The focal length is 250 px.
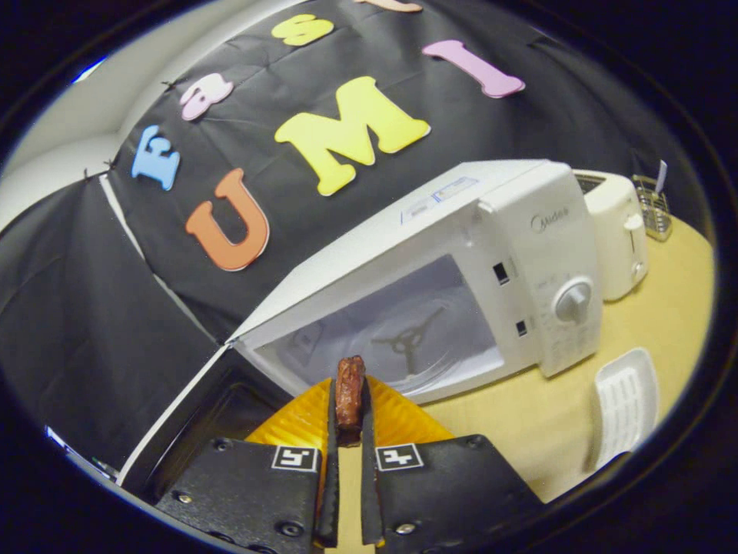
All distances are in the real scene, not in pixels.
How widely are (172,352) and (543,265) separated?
2.992ft

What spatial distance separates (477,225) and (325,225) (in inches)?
21.45

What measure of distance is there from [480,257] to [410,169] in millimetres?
488

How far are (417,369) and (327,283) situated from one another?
0.714 ft

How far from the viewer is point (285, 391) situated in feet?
0.92

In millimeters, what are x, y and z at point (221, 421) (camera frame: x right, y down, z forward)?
(-152, 177, 183)

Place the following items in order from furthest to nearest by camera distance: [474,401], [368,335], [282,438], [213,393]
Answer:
[368,335] → [474,401] → [213,393] → [282,438]

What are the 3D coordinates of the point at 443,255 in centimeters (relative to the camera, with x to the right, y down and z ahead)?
(6.0, -2.0, 18.8)

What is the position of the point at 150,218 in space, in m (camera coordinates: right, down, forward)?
(-0.885, -0.290, 0.673)

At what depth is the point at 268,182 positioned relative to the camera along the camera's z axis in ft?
2.07

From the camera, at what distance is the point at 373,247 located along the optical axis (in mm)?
233

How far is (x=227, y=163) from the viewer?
0.61 meters

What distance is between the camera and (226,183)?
63.3 cm

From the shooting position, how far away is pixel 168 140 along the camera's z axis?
55.2 centimetres

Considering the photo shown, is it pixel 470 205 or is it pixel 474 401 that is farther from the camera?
pixel 474 401

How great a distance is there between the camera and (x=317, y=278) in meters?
0.27

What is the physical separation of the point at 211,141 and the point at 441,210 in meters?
0.82

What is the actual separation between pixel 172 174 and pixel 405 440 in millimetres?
1040

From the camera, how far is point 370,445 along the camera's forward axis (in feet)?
0.23

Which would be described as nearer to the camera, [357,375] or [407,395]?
[357,375]

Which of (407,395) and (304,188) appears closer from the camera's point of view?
(407,395)

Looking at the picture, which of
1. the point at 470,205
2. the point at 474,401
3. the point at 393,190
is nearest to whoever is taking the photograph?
the point at 470,205

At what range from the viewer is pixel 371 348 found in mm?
438
